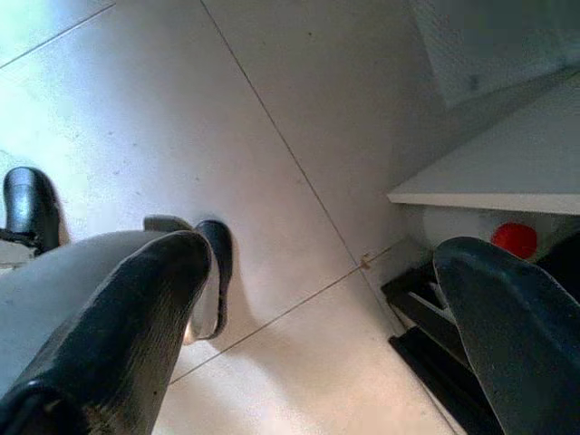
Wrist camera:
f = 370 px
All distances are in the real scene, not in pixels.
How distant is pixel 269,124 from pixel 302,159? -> They're about 7.9 centimeters apart.
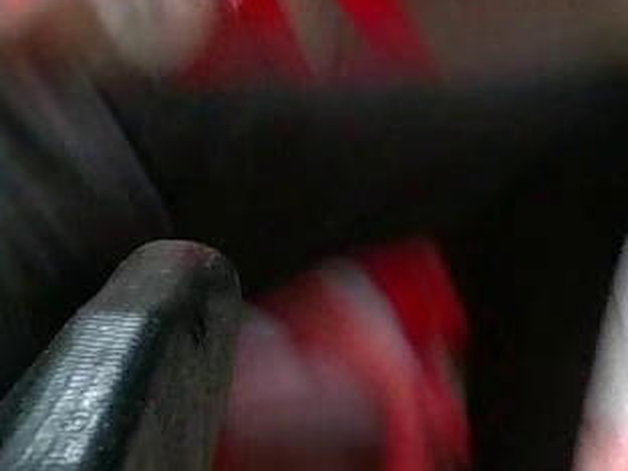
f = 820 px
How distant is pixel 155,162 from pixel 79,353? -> They're about 29.8 centimeters apart.
